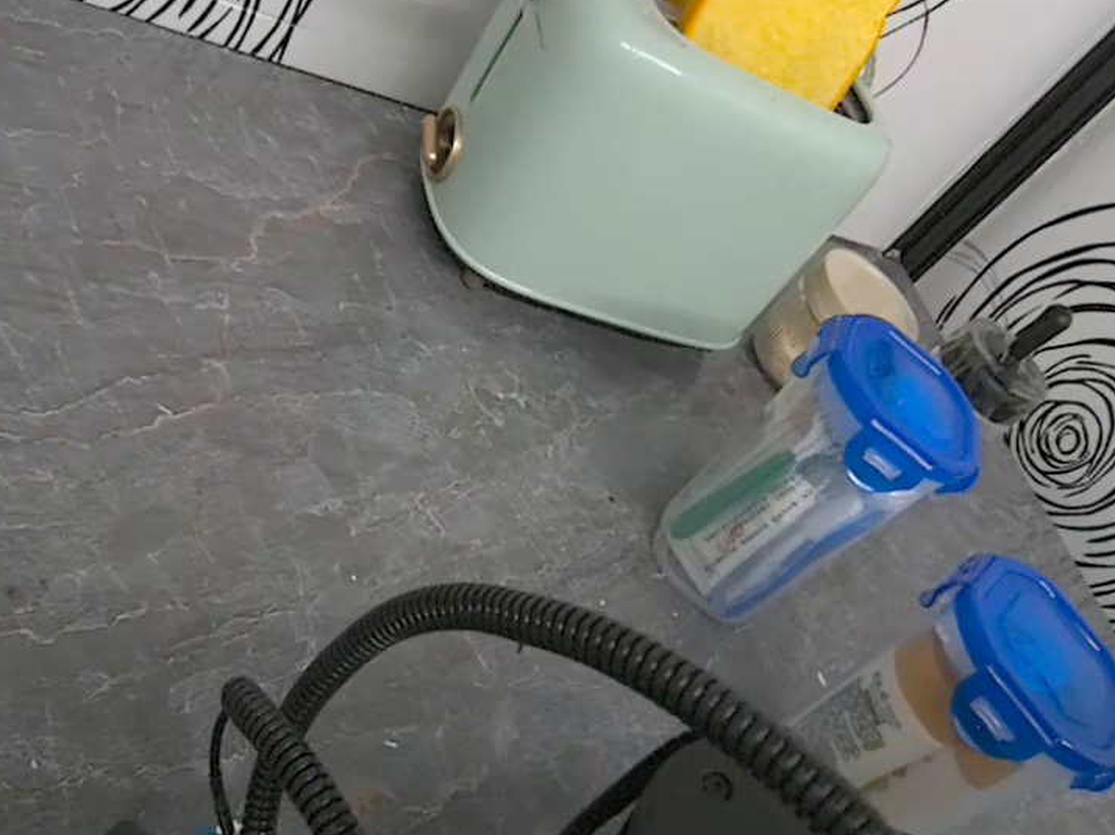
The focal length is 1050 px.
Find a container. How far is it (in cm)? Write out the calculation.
Location: (864, 440)
Opposite edges: (715, 616), (935, 363)
Size in the image = √((935 - 715)² + (616 - 363)²) = 335 px
Real size ≈ 15.6 cm
Depth = focal length · real size / size in the image = 1050 · 15.6 / 335 = 48.9 cm
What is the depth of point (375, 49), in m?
0.693
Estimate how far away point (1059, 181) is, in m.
0.878
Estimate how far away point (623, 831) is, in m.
0.206
